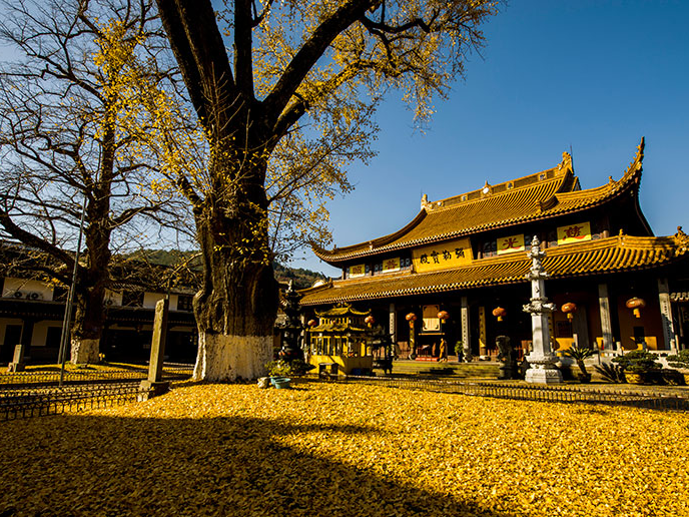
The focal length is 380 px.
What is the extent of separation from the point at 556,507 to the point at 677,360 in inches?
440

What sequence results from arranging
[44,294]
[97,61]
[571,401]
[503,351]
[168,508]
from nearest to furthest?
[168,508] < [571,401] < [97,61] < [503,351] < [44,294]

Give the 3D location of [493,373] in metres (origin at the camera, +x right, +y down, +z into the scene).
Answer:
(5.71, 4.40, 14.60)

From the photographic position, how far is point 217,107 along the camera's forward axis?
330 inches

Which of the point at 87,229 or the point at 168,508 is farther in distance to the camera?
the point at 87,229

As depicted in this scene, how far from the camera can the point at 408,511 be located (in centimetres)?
312

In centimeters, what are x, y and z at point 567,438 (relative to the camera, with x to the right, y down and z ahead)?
(286, 231, 487)

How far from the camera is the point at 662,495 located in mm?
3451

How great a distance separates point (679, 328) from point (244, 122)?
1723 centimetres

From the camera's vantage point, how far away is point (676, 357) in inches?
437

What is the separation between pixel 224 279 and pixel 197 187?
202 cm

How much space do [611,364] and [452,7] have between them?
39.8ft

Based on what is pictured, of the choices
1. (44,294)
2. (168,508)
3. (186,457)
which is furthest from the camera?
(44,294)

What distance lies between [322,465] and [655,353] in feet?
42.0

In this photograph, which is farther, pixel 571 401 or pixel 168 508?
pixel 571 401

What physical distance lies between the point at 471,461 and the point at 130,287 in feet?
56.4

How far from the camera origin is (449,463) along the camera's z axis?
4.05 meters

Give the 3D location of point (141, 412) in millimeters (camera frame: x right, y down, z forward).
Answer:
(-3372, 2558, 6374)

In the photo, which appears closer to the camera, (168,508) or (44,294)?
(168,508)

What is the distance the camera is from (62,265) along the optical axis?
16.0m

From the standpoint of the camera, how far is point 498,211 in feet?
67.3

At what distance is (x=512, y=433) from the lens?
502cm

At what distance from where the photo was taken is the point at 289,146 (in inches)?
433
